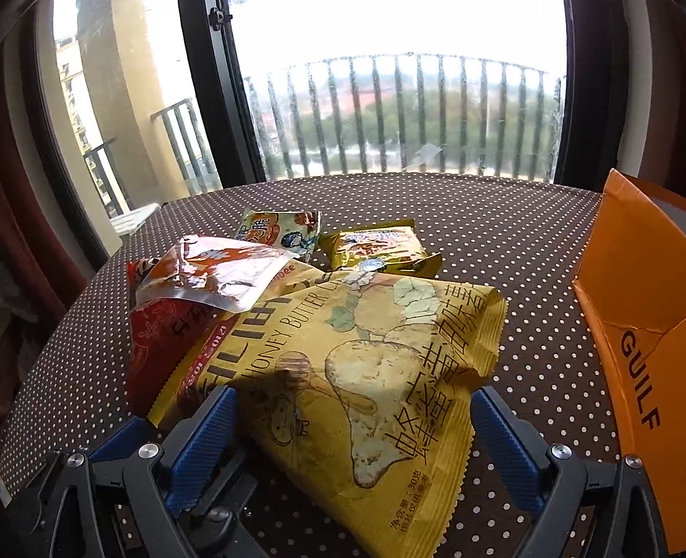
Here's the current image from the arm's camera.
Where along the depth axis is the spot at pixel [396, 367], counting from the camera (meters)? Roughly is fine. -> 0.11 m, roughly.
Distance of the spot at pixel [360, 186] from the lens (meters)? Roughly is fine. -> Approximately 0.40 m.
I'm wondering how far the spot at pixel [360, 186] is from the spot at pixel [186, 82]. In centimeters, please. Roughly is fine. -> I get 209 cm.
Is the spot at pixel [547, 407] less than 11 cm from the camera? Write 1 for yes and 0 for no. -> 0
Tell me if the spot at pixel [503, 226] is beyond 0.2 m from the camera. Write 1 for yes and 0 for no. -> 1
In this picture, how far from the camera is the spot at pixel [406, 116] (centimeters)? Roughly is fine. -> About 55 cm.
